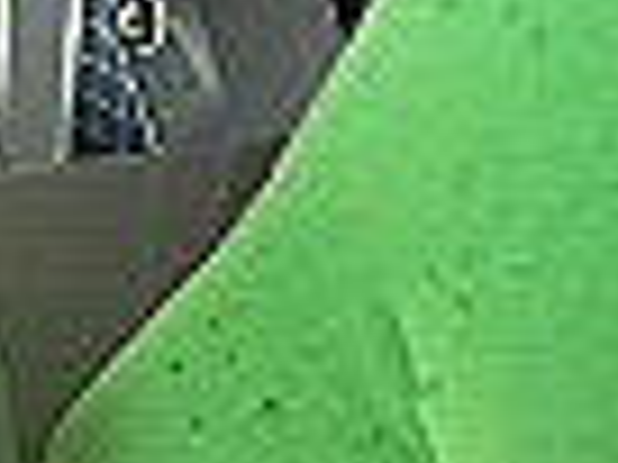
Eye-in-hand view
Between the surface at x=86, y=13 and the surface at x=168, y=40, the object deeper in the scene is the surface at x=86, y=13.
The segment joining the surface at x=168, y=40 and the surface at x=86, y=13 has a length of 53.4 cm.
From the look of it, the surface at x=86, y=122 is 120.5 cm from the camera.
The vector from the surface at x=86, y=122 to the surface at x=68, y=113 has a length of 4.5 cm.
